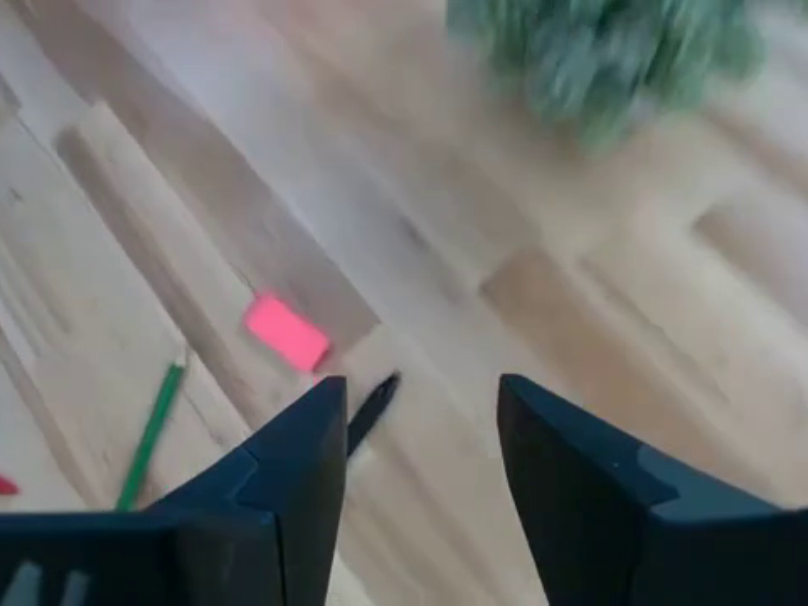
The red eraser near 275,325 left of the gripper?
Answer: yes
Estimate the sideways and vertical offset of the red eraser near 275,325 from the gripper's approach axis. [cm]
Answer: left by 6.4 cm / down by 5.4 cm
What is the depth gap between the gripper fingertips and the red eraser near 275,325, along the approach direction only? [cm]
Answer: around 16.5 cm
